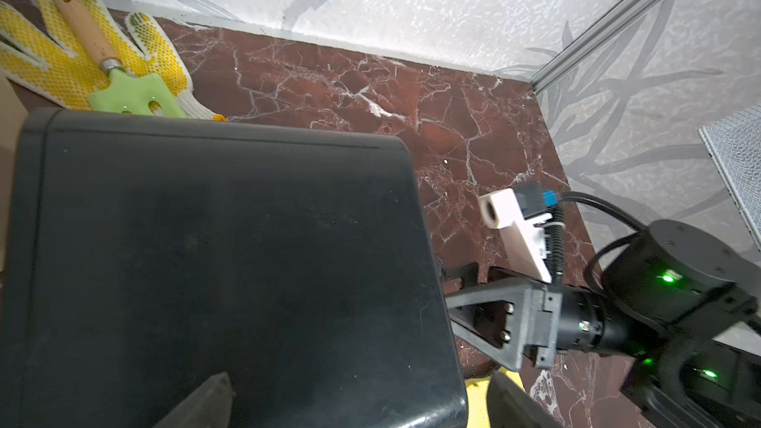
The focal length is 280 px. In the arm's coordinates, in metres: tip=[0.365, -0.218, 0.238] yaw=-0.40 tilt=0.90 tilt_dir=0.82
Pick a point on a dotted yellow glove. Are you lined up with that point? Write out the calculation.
Dotted yellow glove: pixel (50, 65)
Spot straight below the gripper: (322, 376)
Offset right in the image ≈ -0.236 m
Offset up in the image ≈ 0.251 m
Image right, in the arm's axes = (cos(yaw), sin(yaw)) = (cos(-0.40), sin(-0.40)) = (0.921, -0.389)
Image up, in the arm's axes = (-sin(yaw), cos(yaw)) = (0.389, 0.921)
Move = offset right × image right + offset up × image up = -0.236 × (0.921, -0.389) + 0.251 × (0.389, 0.921) = (-0.120, 0.323) m
Target = tip + move = (0.365, -0.218) + (-0.120, 0.323) = (0.245, 0.105) m
Length of the move = √((-0.120)² + 0.323²) = 0.345 m
Lined up (within 0.02 m)? 0.345 ≥ 0.02, so no
